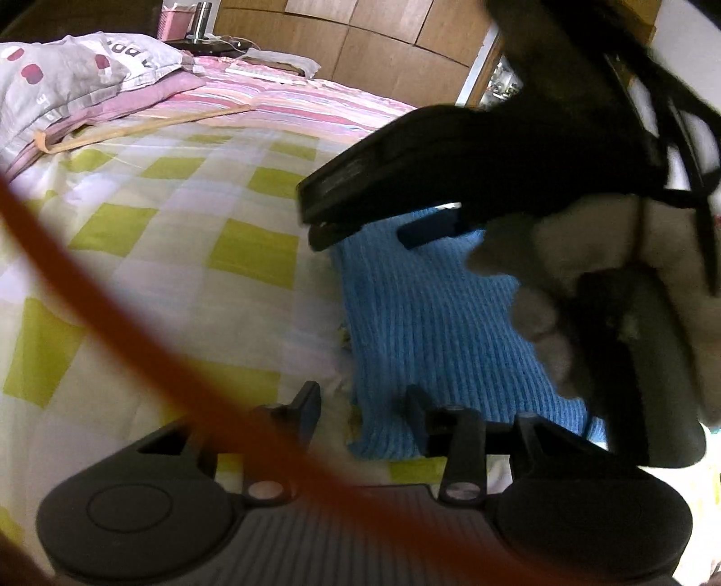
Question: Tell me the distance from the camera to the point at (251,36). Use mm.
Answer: Looks like 1478 mm.

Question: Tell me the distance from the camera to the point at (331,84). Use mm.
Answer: Looks like 943 mm.

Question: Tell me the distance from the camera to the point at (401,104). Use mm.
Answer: Looks like 973 mm.

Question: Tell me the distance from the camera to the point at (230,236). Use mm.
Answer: Looks like 218 mm.

